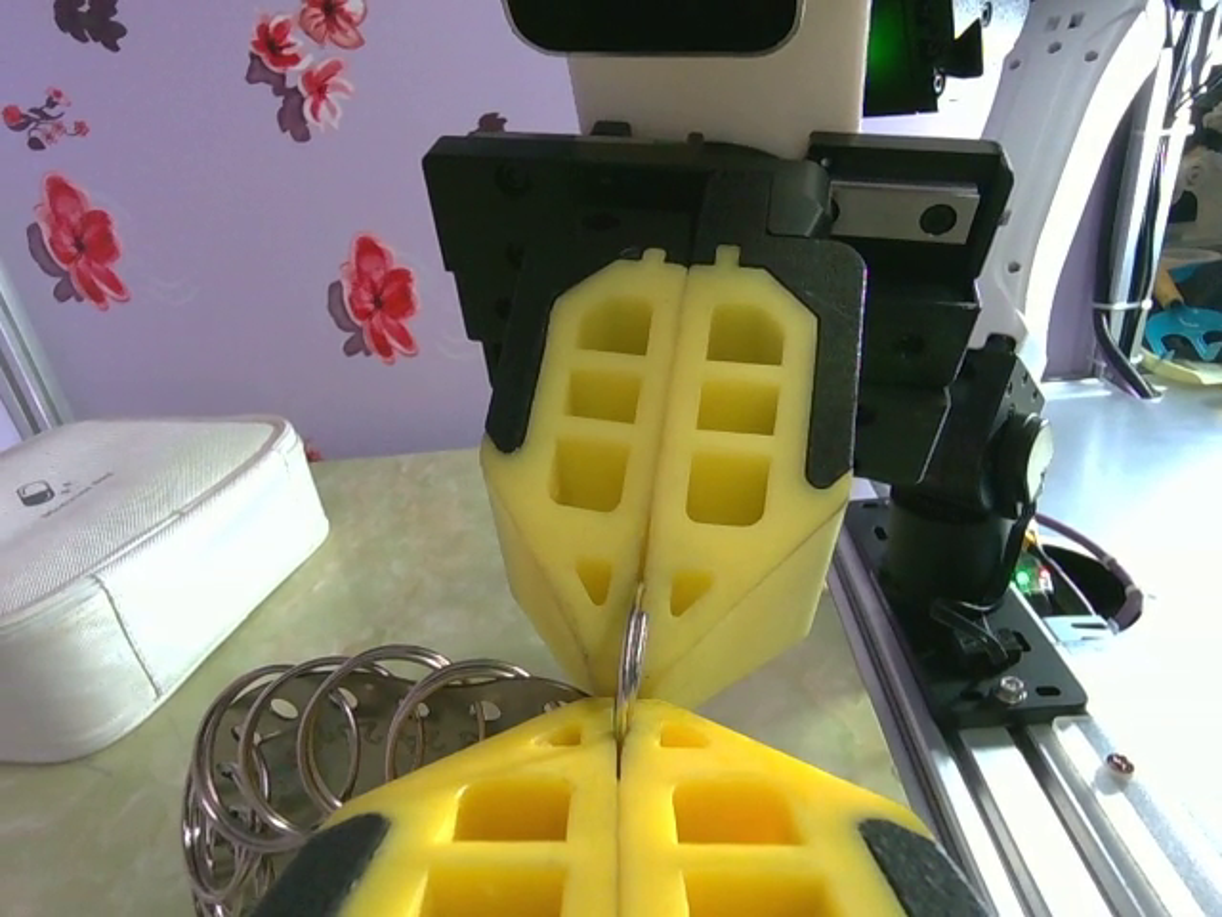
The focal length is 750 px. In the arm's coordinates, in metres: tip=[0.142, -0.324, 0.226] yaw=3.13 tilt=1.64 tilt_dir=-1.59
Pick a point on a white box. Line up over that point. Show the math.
White box: pixel (149, 530)
Going straight down, the gripper lands at: (619, 692)
Gap right in the image ≈ -0.291 m
Gap up in the image ≈ 0.294 m
Image right, in the arm's axes = (cos(yaw), sin(yaw)) = (cos(3.13), sin(3.13)) = (-1.000, 0.012)
Image up, in the arm's axes = (-sin(yaw), cos(yaw)) = (-0.012, -1.000)
Move = gap right * image right + gap up * image up = -0.291 * (-1.000, 0.012) + 0.294 * (-0.012, -1.000) = (0.287, -0.297) m
Goal = tip + move = (0.142, -0.324) + (0.287, -0.297) = (0.429, -0.621) m
Length of the move = sqrt(0.287^2 + (-0.297)^2) = 0.413 m
Lined up before moving (within 0.02 m)? 0.413 >= 0.02, so no
